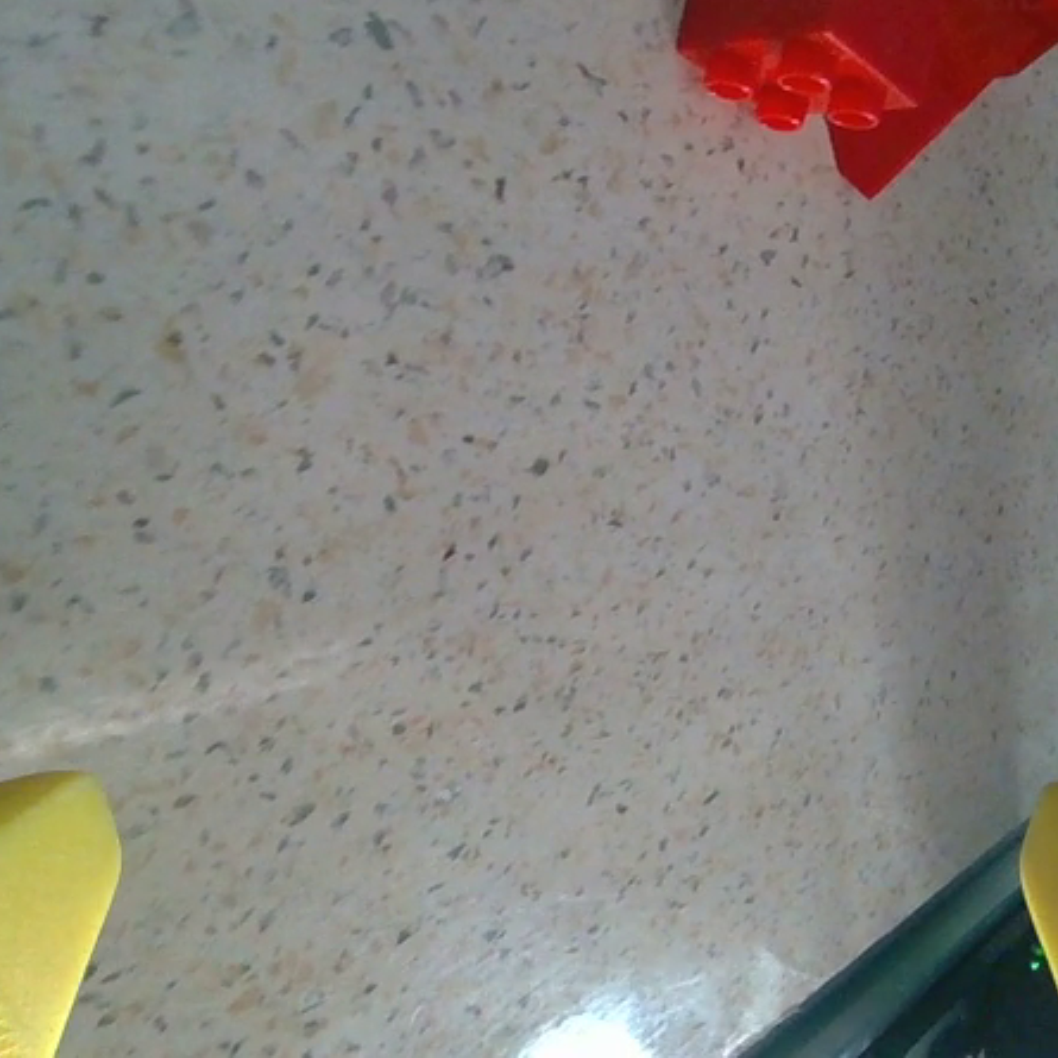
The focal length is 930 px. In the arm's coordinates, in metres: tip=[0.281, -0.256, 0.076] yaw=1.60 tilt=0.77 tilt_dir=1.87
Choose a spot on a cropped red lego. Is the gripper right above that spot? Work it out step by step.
Cropped red lego: pixel (888, 13)
Going straight down, the gripper lands at: (276, 625)
Offset right in the picture ≈ 0.100 m
Offset up in the picture ≈ 0.091 m
Picture right, in the arm's axes = (cos(yaw), sin(yaw)) = (cos(1.60), sin(1.60)) = (-0.029, 1.000)
Picture up, in the arm's axes = (-sin(yaw), cos(yaw)) = (-1.000, -0.029)
Move = offset right · picture right + offset up · picture up = 0.100 · (-0.029, 1.000) + 0.091 · (-1.000, -0.029) = (-0.094, 0.097) m
New position = tip + move = (0.281, -0.256) + (-0.094, 0.097) = (0.187, -0.159) m
Length of the move = √((-0.094)² + 0.097²) = 0.135 m
Lined up (within 0.02 m)? 0.135 ≥ 0.02, so no
